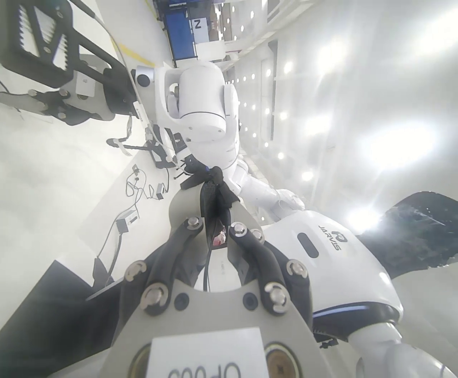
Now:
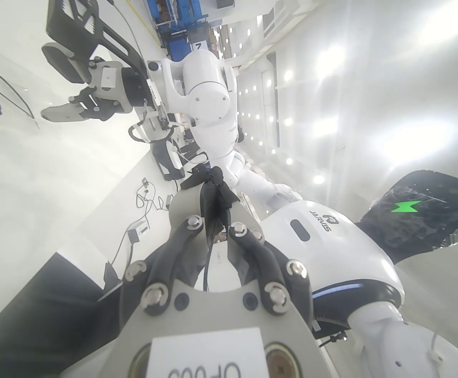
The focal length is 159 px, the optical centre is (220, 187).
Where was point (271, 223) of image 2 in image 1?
[275, 231]
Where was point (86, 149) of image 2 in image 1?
[80, 145]
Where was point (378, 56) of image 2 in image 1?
[378, 58]
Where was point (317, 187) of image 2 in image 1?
[304, 183]
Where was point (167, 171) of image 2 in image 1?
[159, 159]
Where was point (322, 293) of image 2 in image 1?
[327, 312]
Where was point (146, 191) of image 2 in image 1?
[136, 179]
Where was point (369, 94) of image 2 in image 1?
[364, 96]
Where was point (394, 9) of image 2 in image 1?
[399, 10]
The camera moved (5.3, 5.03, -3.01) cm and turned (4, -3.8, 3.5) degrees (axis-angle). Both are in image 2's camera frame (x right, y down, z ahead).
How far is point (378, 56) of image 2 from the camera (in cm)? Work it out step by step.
Same point in image 1: (378, 58)
Lens distortion: small
With the camera's turn undone = (378, 58) rotated by (-4, 3.8, -3.5) degrees = (382, 58)
Parallax in x = 382 - 378 = 4 px, too small to triangulate
Depth ≈ 278.2 cm
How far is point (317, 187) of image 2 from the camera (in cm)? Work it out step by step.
Same point in image 1: (304, 183)
Lens distortion: small
With the camera's turn undone = (304, 183) rotated by (-4, 3.8, -3.5) degrees = (318, 189)
Parallax in y = 189 - 187 = 2 px, too small to triangulate
Depth ≈ 449.9 cm
